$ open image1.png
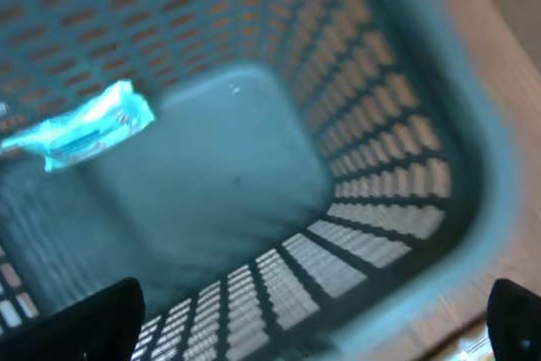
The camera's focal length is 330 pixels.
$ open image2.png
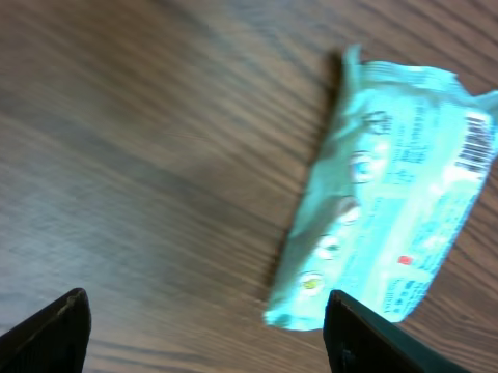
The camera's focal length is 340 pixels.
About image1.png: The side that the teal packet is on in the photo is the left.
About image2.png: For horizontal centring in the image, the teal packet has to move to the left.
